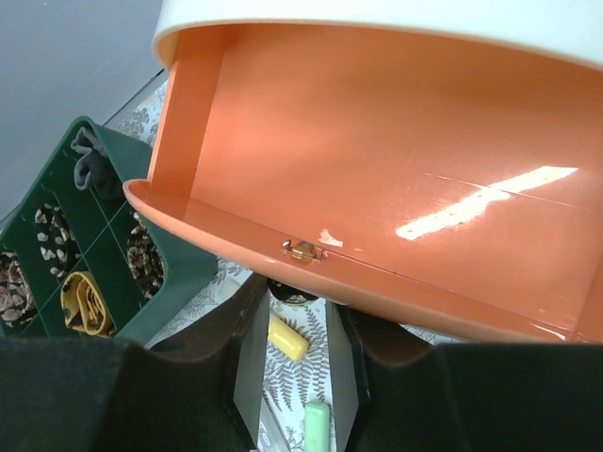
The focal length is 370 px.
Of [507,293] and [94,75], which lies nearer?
[507,293]

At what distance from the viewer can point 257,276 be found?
0.130 m

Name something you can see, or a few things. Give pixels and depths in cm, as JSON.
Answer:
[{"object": "pulled-out orange drawer", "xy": [377, 141], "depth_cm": 15.6}]

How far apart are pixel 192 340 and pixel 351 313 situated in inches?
1.57

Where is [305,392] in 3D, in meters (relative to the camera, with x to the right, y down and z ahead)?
(0.004, 0.161, 0.366)

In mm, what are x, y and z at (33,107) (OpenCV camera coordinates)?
(-349, -159, 476)

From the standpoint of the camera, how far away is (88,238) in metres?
0.450

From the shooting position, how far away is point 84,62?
1.453ft

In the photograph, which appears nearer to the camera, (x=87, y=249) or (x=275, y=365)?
(x=275, y=365)

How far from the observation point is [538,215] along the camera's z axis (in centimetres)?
13.1

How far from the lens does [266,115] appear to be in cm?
17.9

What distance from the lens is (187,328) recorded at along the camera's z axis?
0.087 meters

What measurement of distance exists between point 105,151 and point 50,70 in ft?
0.487

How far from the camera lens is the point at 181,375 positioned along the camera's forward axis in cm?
4.5

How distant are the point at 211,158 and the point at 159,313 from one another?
26.3cm

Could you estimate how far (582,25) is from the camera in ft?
0.239

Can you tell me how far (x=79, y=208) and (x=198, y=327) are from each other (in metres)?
0.466

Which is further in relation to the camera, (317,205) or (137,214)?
(137,214)
